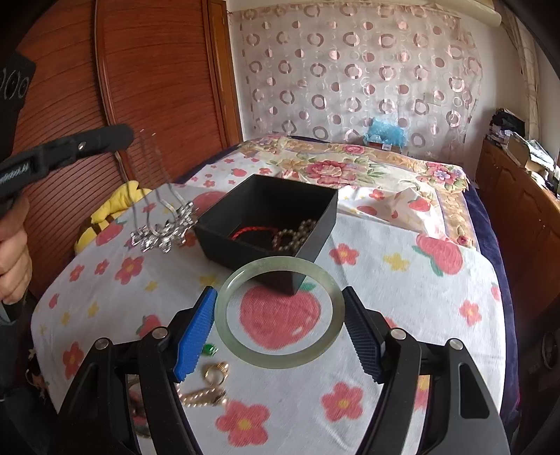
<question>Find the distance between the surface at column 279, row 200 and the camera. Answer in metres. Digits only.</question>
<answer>0.296</answer>
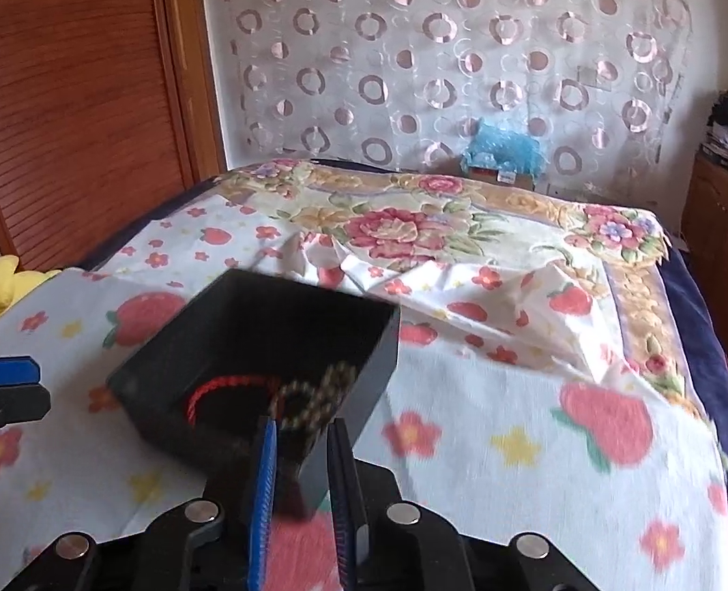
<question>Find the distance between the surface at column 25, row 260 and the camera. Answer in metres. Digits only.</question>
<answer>0.752</answer>
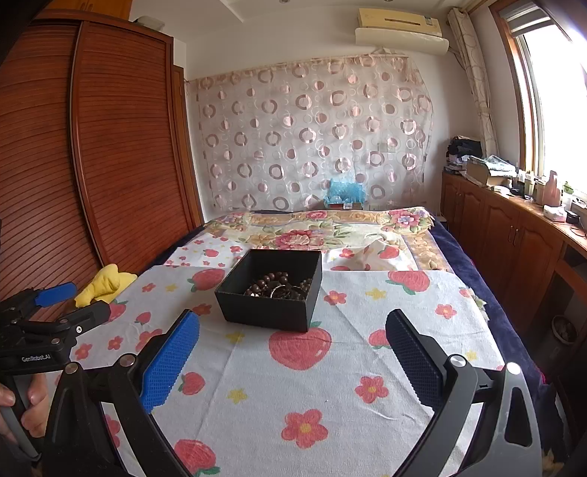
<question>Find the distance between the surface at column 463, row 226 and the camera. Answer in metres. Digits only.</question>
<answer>1.496</answer>
